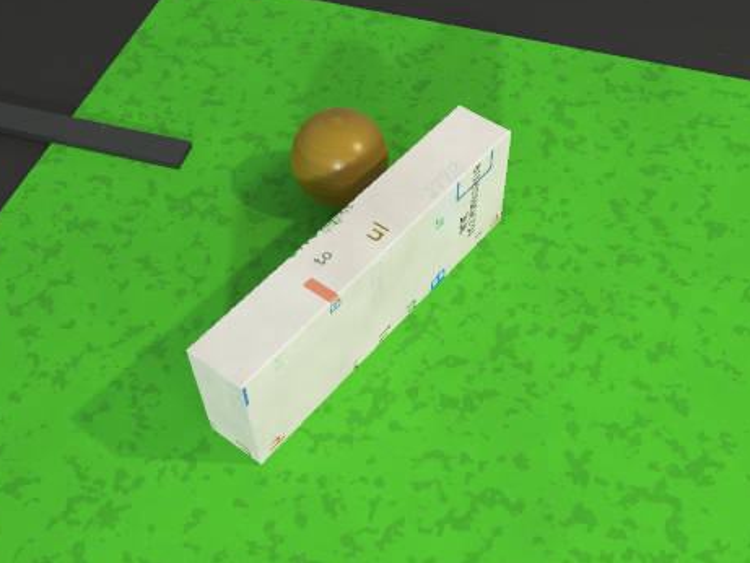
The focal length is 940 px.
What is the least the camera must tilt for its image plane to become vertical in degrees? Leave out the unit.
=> 50
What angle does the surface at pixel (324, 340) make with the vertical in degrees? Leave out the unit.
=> 0
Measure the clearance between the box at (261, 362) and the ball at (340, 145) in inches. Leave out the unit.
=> 0.8
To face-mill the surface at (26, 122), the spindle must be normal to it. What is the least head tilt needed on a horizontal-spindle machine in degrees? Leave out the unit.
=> 88
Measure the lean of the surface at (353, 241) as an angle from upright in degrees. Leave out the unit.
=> 90
